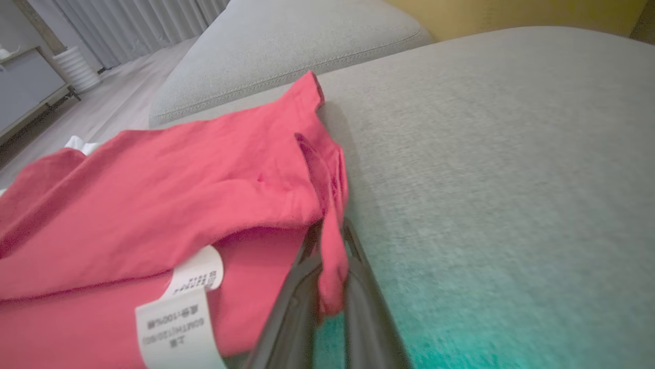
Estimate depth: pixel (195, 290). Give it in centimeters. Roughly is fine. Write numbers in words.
Nine centimetres.
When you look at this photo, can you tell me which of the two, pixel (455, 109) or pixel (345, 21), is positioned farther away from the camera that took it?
Pixel (345, 21).
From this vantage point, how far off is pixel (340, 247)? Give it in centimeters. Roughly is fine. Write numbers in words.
Eight centimetres.
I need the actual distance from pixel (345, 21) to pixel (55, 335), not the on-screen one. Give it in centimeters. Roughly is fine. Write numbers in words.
Fifty-four centimetres.
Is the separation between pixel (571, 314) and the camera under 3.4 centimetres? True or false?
False.
